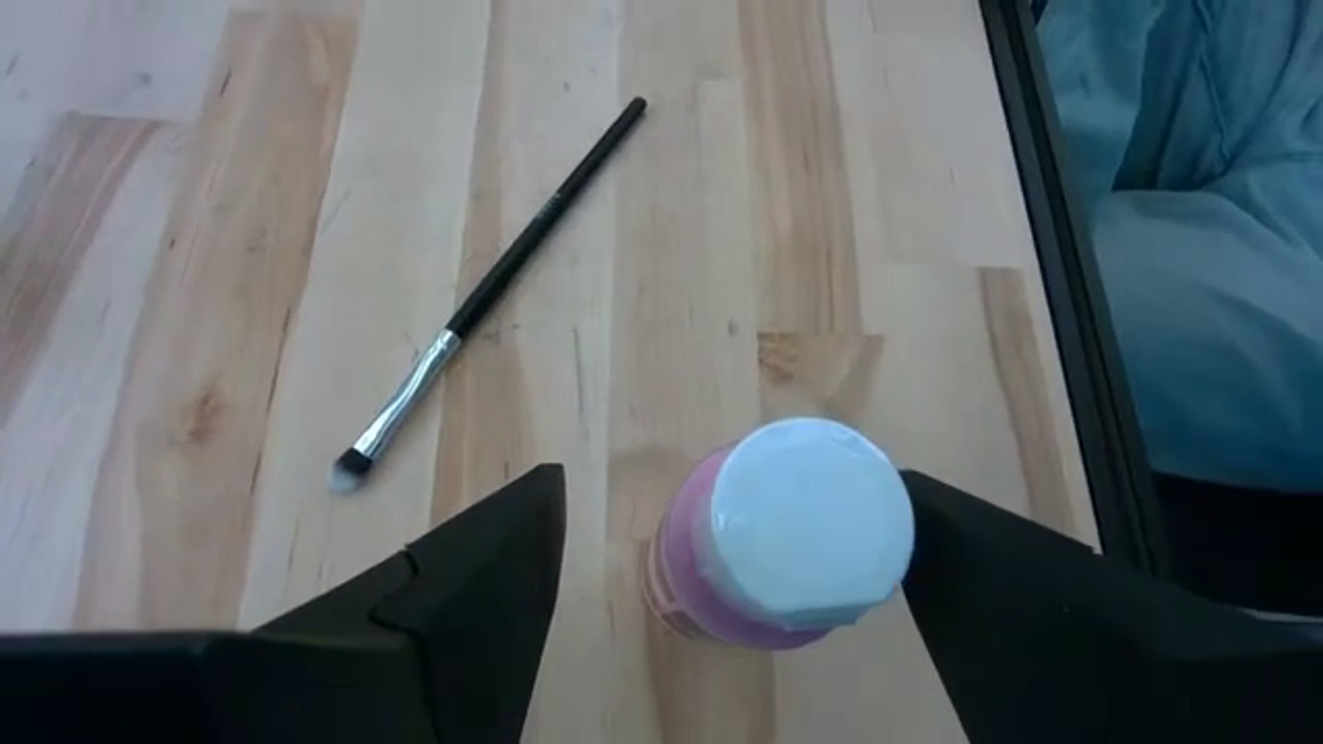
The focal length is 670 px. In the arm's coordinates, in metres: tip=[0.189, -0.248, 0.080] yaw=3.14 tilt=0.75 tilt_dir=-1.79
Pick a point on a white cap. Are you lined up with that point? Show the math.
White cap: pixel (807, 530)
Where the gripper would land, going straight down: (729, 495)
Gap right in the picture ≈ 0.002 m
Gap up in the picture ≈ -0.010 m
Picture right, in the arm's axes = (cos(yaw), sin(yaw)) = (cos(3.14), sin(3.14)) = (-1.000, 0.002)
Picture up, in the arm's axes = (-sin(yaw), cos(yaw)) = (-0.002, -1.000)
Move = gap right · picture right + gap up · picture up = 0.002 · (-1.000, 0.002) + (-0.010) · (-0.002, -1.000) = (-0.002, 0.010) m
New position = tip + move = (0.189, -0.248) + (-0.002, 0.010) = (0.187, -0.238) m
Distance to move = √((-0.002)² + 0.010²) = 0.010 m
Lined up (within 0.02 m)? 0.010 < 0.02, so yes
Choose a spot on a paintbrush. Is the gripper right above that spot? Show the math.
Paintbrush: pixel (356, 463)
Where the gripper would land, going straight down: (729, 495)
Gap right in the picture ≈ -0.078 m
Gap up in the picture ≈ 0.021 m
Picture right, in the arm's axes = (cos(yaw), sin(yaw)) = (cos(3.14), sin(3.14)) = (-1.000, 0.002)
Picture up, in the arm's axes = (-sin(yaw), cos(yaw)) = (-0.002, -1.000)
Move = gap right · picture right + gap up · picture up = -0.078 · (-1.000, 0.002) + 0.021 · (-0.002, -1.000) = (0.078, -0.021) m
New position = tip + move = (0.189, -0.248) + (0.078, -0.021) = (0.267, -0.269) m
Distance to move = √(0.078² + (-0.021)²) = 0.081 m
Lined up (within 0.02 m)? 0.081 ≥ 0.02, so no
